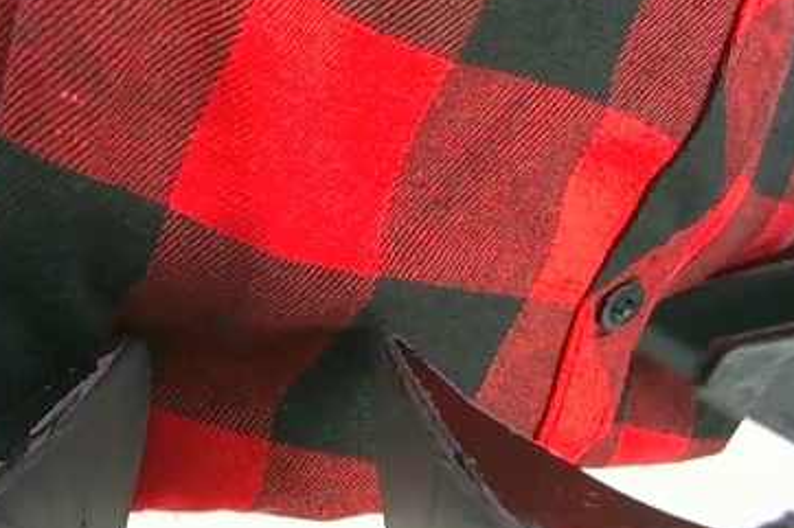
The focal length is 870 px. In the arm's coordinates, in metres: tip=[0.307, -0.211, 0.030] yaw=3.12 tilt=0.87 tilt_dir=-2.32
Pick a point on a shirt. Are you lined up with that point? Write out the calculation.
Shirt: pixel (398, 93)
Where the gripper would land if lowered straight down: (231, 342)
Offset right in the image ≈ 0.030 m
Offset up in the image ≈ 0.043 m
Image right, in the arm's axes = (cos(yaw), sin(yaw)) = (cos(3.12), sin(3.12)) = (-1.000, 0.022)
Image up, in the arm's axes = (-sin(yaw), cos(yaw)) = (-0.022, -1.000)
Move = offset right × image right + offset up × image up = 0.030 × (-1.000, 0.022) + 0.043 × (-0.022, -1.000) = (-0.031, -0.042) m
Target = tip + move = (0.307, -0.211) + (-0.031, -0.042) = (0.276, -0.253) m
Distance to move = √((-0.031)² + (-0.042)²) = 0.052 m
Lined up (within 0.02 m)? 0.052 ≥ 0.02, so no
